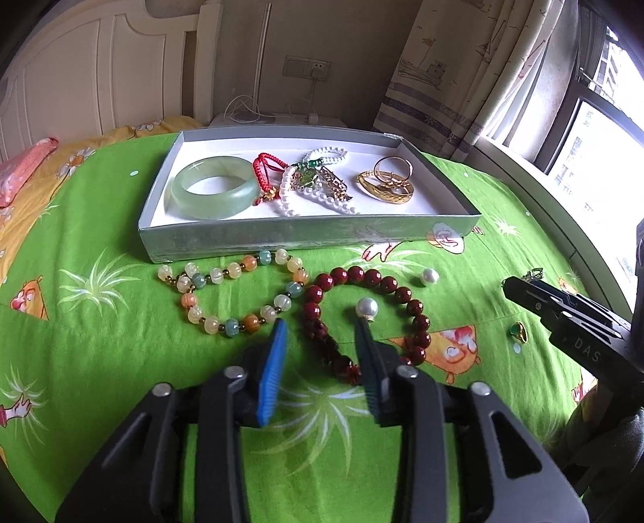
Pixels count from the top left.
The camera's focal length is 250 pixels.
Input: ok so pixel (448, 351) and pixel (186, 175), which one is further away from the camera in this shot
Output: pixel (186, 175)
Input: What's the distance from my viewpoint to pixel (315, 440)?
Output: approx. 97 millimetres
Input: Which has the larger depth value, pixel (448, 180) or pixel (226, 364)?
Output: pixel (448, 180)
